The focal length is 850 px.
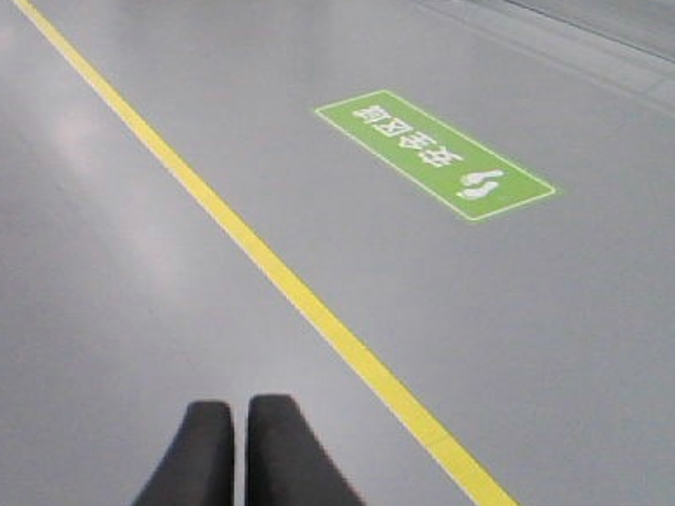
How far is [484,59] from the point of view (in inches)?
114.09

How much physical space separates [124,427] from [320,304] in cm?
46.5

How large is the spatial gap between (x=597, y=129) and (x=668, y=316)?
0.838 meters

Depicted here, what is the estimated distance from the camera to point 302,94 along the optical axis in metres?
2.672

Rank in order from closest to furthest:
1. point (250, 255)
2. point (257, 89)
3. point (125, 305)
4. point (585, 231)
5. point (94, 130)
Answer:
point (125, 305) < point (250, 255) < point (585, 231) < point (94, 130) < point (257, 89)

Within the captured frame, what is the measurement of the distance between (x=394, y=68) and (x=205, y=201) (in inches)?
43.22

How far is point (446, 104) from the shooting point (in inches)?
102.50

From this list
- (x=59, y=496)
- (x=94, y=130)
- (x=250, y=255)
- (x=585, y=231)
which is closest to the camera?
(x=59, y=496)

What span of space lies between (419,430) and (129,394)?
1.601 feet

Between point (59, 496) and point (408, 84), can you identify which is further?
point (408, 84)

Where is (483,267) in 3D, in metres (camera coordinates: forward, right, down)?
(1.895, 0.310, 0.032)

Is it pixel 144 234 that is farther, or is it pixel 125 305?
pixel 144 234

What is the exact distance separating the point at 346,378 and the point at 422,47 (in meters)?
1.791

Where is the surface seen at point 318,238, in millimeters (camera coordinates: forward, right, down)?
(1858, -41, -32)

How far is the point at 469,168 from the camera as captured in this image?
2264 mm

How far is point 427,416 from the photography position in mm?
1419

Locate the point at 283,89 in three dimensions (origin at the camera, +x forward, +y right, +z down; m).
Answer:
(2.714, -0.170, -0.522)

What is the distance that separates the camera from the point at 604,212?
2.091 m

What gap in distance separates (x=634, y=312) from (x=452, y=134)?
2.747 feet

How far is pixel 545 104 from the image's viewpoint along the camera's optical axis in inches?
102.34

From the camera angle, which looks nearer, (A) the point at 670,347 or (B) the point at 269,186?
(A) the point at 670,347

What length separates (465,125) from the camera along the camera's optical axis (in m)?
2.486

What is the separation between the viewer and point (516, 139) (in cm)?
241.1
